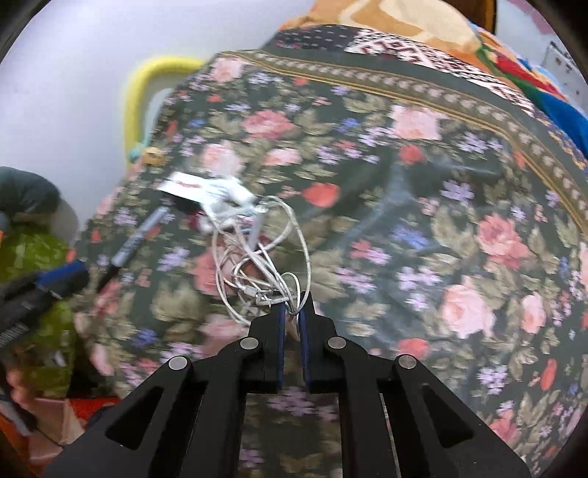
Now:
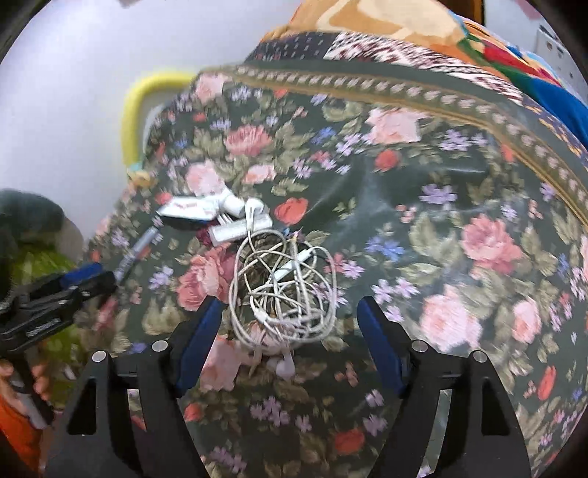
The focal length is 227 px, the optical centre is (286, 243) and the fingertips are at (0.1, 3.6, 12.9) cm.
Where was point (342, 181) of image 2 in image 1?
[368, 171]
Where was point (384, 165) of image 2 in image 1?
[407, 159]
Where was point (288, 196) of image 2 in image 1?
[315, 180]
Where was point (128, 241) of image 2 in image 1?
[135, 219]
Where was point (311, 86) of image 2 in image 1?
[333, 77]
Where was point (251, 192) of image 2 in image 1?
[276, 174]
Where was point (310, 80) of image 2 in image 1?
[332, 71]
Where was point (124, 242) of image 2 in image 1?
[130, 221]
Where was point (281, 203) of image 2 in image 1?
[308, 186]
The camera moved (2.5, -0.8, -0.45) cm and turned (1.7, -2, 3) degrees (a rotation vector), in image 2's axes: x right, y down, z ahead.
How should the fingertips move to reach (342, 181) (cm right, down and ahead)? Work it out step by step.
Same point in image 1: (368, 171)
Lens distortion: too large to triangulate
Depth ≈ 16.2 cm
Right of the camera ≈ 4.2 cm
Down from the camera ≈ -4.6 cm
Offset = (right, down, depth) - fingertips = (4.2, -4.6, 16.2) - (0.1, 3.6, 12.9) = (4.1, -8.2, 3.3) cm
Would the fingertips close on that exact spot? no
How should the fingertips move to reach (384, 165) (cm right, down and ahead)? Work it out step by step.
Same point in image 1: (407, 159)
Lens distortion: too large to triangulate
Depth ≈ 16.0 cm
Right of the camera ≈ 7.7 cm
Down from the camera ≈ -6.1 cm
Offset = (right, down, depth) - fingertips = (7.7, -6.1, 16.0) - (0.1, 3.6, 12.9) = (7.6, -9.7, 3.1) cm
Would the fingertips close on that exact spot? no
